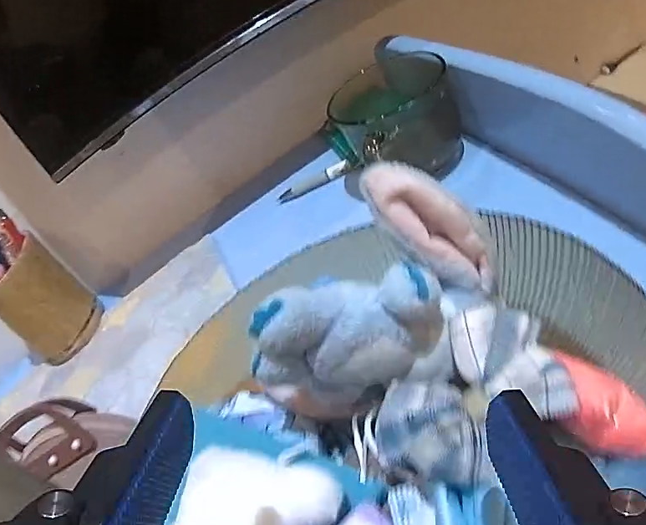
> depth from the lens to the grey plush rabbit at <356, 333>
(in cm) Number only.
20.3
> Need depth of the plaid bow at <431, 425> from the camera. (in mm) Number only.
178
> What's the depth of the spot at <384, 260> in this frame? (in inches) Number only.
11.8
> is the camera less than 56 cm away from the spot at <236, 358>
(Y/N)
Y.
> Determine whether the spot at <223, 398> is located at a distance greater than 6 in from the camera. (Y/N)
Y.
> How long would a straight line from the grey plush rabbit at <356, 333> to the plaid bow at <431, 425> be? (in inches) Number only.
1.9
